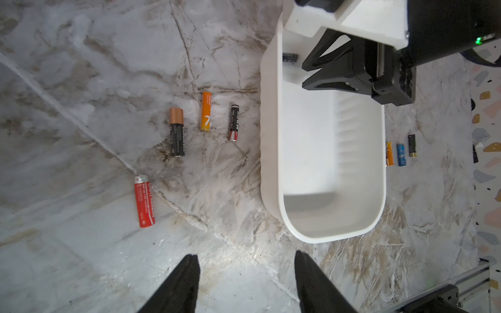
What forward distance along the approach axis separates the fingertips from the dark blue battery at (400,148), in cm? 25.6
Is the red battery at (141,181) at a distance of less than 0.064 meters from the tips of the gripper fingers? No
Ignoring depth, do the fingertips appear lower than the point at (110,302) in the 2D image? No
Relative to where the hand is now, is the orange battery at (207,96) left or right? left
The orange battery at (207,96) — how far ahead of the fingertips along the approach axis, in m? 0.148
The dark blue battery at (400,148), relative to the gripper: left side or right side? right
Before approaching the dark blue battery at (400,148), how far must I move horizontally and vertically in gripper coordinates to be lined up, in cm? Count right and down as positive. [29.9, 4.2]
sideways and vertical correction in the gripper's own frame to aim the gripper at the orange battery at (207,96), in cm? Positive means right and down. [-4.5, -6.1]
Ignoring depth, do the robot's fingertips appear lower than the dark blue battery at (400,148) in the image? Yes
